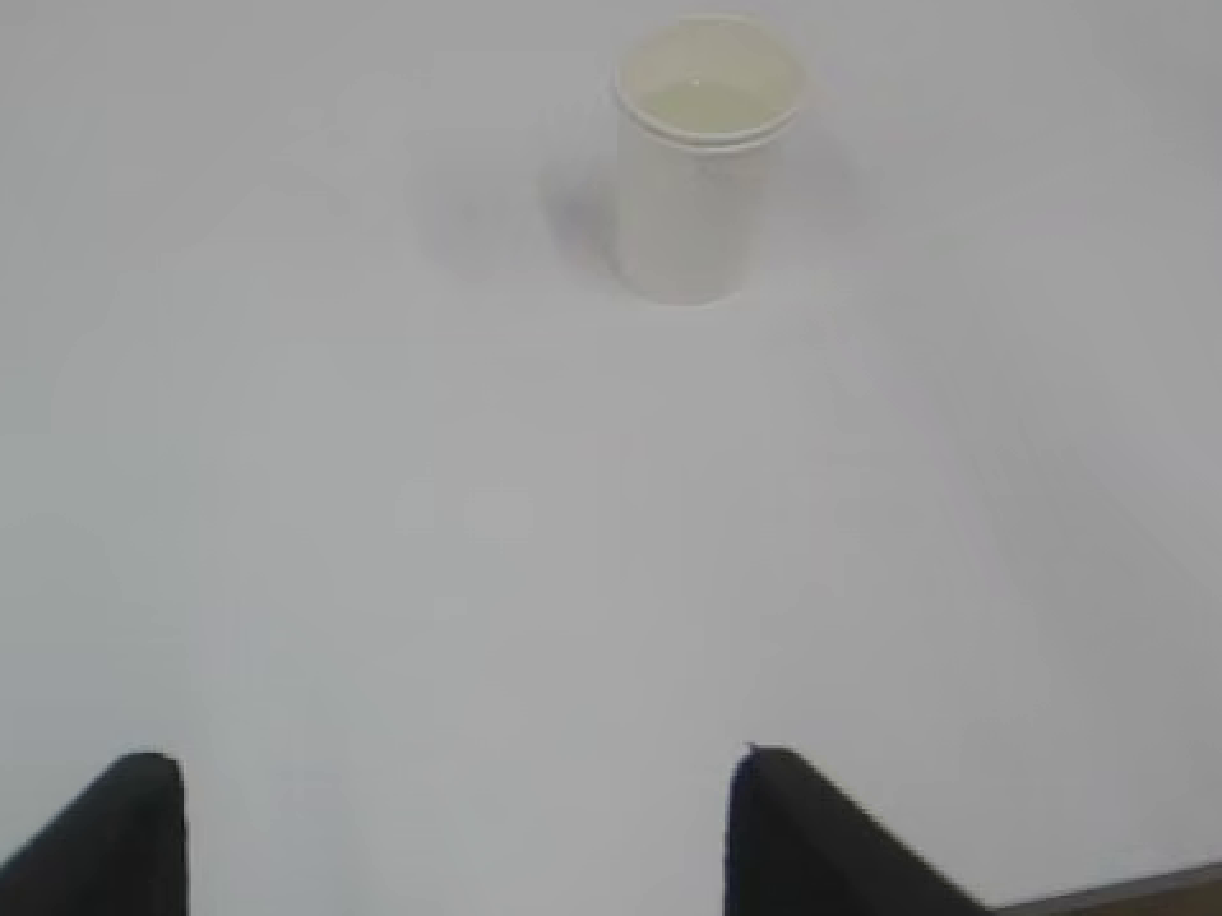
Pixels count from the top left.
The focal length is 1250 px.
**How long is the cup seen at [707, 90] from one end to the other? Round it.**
Around 10 cm

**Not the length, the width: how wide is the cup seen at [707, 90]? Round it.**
Around 5 cm

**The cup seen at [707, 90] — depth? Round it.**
Around 48 cm

